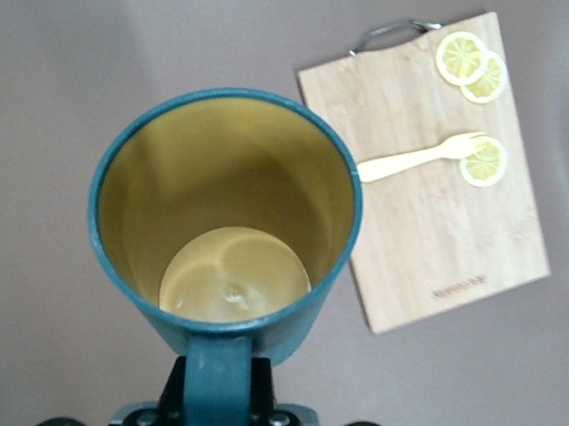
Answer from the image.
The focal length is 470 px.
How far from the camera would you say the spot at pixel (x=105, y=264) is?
129mm
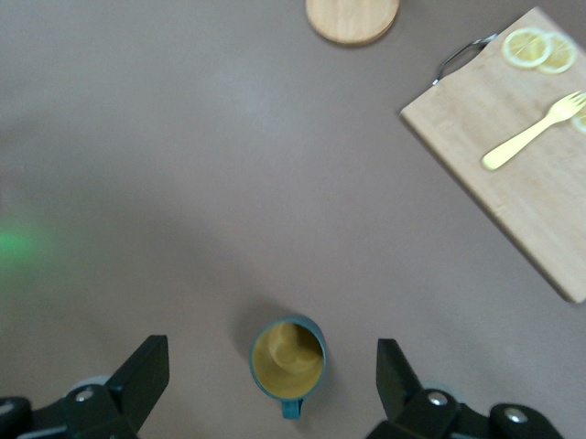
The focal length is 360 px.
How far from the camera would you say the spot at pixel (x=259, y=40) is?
543mm
